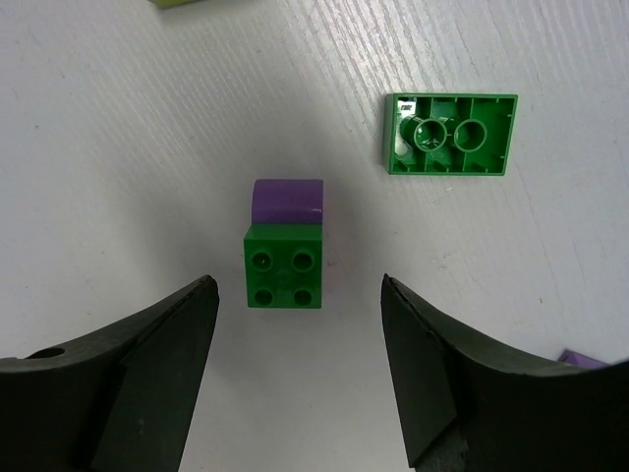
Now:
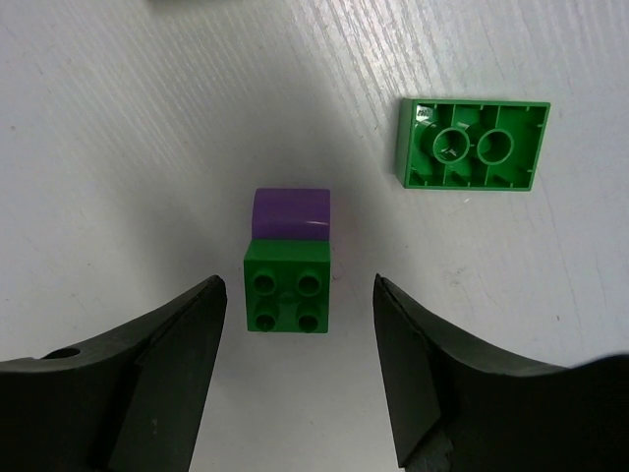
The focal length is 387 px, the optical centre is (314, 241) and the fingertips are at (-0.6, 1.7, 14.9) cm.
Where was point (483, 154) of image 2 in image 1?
[460, 143]
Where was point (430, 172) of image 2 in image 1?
[414, 161]
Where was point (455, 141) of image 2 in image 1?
[435, 132]
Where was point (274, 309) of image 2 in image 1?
[272, 284]
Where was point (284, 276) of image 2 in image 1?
[280, 253]
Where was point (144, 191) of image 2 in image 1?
[154, 183]
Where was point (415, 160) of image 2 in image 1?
[398, 149]
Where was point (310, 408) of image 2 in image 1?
[308, 388]
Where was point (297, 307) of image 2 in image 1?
[292, 282]
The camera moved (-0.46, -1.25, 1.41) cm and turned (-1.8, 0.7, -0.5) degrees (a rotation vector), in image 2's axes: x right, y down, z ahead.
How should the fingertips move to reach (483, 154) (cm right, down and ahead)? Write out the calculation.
Match in image 1: (460, 143)
Lens distortion: small
Corrected for the turn = (460, 143) rotated by (1.8, -0.7, 0.5) degrees = (457, 132)
Parallax in x = 457 − 483 = -26 px
Pixels from centre = 457 − 314 = 143 px
Depth = (focal length × move right − pixels from centre × move ahead) ÷ parallax = (387 × (-0.46) − 143 × 1.41) ÷ (-26) = (-178.02 − 201.63) ÷ (-26) = -379.65 ÷ (-26) = 14.6 cm
Right of the camera = (x − centre x) × depth ÷ focal length = (483 − 314) × 14.6 ÷ 387 = 6.4 cm
Down from the camera = (y − centre y) × depth ÷ focal length = (154 − 241) × 14.6 ÷ 387 = -3.3 cm
From the fingertips = (right, down, depth) − fingertips = (6.4, -3.3, 14.6) − (-0.6, 1.7, 14.9) = (7.0, -5.0, -0.3) cm
Would the fingertips close on that exact spot? no
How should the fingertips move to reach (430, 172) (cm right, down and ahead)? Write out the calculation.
Match in image 1: (414, 161)
Lens distortion: small
Corrected for the turn = (414, 161) rotated by (1.8, -0.7, 0.5) degrees = (410, 149)
Parallax in y = 149 − 172 = -23 px
Pixels from centre = 149 − 241 = -92 px
Depth = (focal length × move down − pixels from centre × move ahead) ÷ parallax = (387 × (-1.25) − (-92) × 1.41) ÷ (-23) = (-483.75 − (-129.72)) ÷ (-23) = -354.03 ÷ (-23) = 15.4 cm
Right of the camera = (x − centre x) × depth ÷ focal length = (430 − 314) × 15.4 ÷ 387 = 4.6 cm
Down from the camera = (y − centre y) × depth ÷ focal length = (172 − 241) × 15.4 ÷ 387 = -2.7 cm
From the fingertips = (right, down, depth) − fingertips = (4.6, -2.7, 15.4) − (-0.6, 1.7, 14.9) = (5.2, -4.4, 0.5) cm
Would the fingertips close on that exact spot? no
